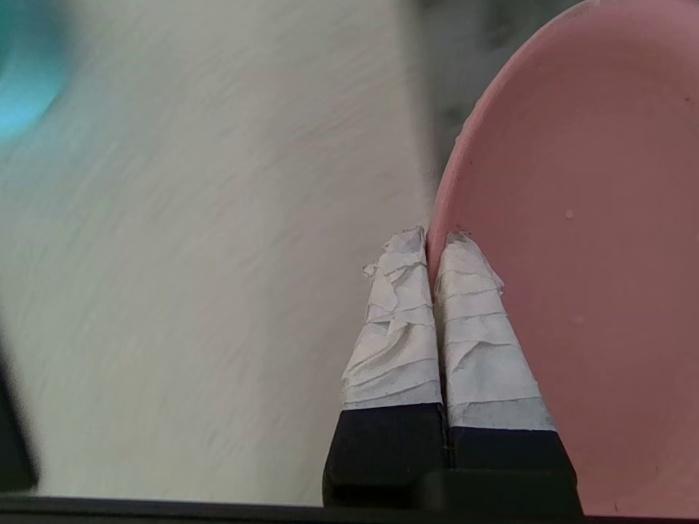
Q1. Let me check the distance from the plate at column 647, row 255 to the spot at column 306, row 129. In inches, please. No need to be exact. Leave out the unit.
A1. 7

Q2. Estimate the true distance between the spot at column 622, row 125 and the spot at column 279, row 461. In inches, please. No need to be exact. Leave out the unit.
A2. 10

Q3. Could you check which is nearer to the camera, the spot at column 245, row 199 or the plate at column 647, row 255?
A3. plate at column 647, row 255

